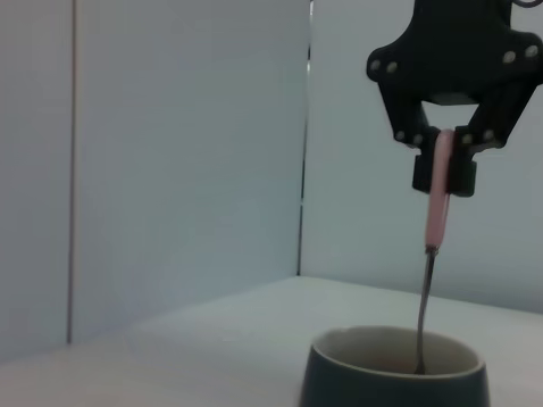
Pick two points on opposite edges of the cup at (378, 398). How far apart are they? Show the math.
True size ≈ 8.3 cm
Edge pixels: (300, 398), (487, 398)
Size in pixels = 487 − 300 = 187 px
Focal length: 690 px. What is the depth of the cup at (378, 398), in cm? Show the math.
Depth = focal length × true size / size in pixels = 690 × 8.3 / 187 = 30.6 cm
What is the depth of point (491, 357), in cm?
62.3
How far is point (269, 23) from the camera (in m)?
0.84
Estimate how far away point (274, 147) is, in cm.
87.9
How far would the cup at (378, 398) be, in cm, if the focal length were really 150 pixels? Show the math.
Depth = focal length × true size / size in pixels = 150 × 8.3 / 187 = 6.7 cm
